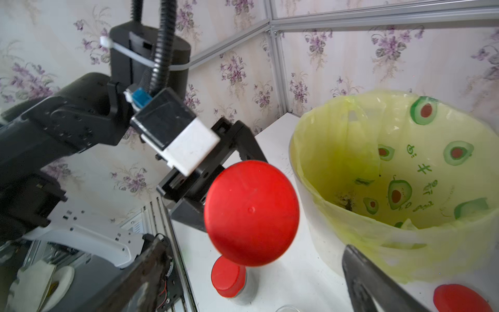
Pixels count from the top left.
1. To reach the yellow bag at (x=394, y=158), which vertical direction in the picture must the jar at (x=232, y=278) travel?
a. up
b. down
a.
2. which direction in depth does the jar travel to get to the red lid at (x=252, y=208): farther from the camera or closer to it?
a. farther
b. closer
b.
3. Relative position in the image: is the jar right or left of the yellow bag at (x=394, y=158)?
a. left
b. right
a.
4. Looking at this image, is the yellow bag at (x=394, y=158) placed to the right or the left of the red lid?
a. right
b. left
a.
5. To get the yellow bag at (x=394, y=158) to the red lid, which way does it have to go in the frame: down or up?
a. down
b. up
a.
